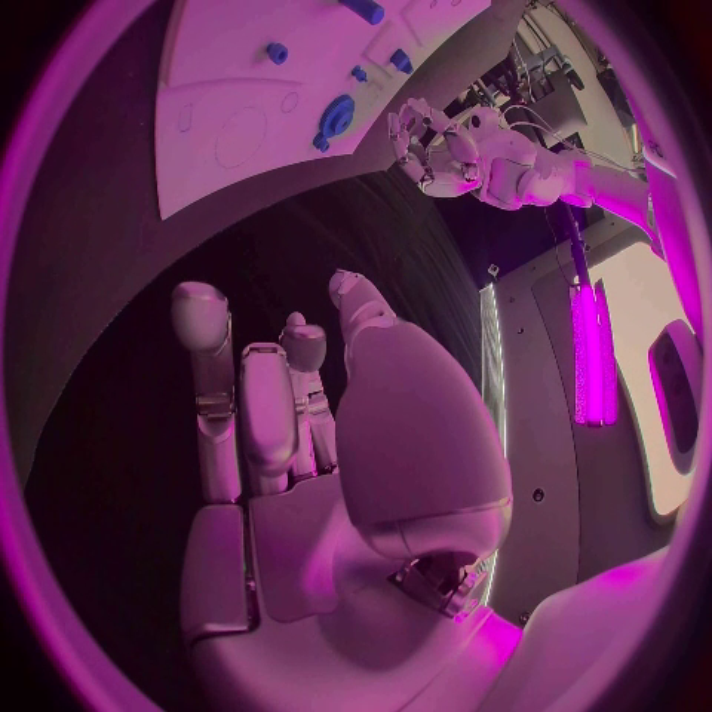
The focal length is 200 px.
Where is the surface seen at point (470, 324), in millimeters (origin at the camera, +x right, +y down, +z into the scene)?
(1397, -284, 2058)

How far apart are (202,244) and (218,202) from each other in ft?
0.186

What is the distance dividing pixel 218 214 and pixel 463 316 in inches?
85.38

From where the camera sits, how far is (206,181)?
14.6 cm

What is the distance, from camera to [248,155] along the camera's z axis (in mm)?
166

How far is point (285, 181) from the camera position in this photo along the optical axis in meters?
0.277

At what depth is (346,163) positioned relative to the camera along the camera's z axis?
400 millimetres

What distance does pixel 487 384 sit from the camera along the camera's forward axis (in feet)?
6.511

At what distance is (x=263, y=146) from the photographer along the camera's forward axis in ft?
0.564

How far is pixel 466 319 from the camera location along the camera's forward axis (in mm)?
1953

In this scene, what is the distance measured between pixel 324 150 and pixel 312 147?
0.81 inches

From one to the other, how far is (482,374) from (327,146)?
2.507 meters

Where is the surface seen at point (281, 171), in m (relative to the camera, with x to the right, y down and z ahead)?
(-0.105, -0.223, 0.244)

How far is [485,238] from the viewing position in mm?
2275

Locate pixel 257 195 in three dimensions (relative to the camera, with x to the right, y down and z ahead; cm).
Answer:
(-13.9, -19.2, 24.3)

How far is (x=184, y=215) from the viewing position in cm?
15.2
